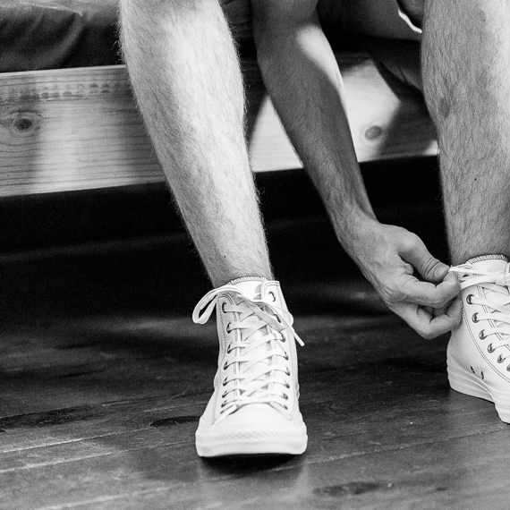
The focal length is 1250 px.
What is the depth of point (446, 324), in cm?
146.1
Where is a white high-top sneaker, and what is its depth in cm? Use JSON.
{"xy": [252, 373], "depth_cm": 133.0}
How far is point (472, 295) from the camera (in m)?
1.449
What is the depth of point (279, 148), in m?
1.697
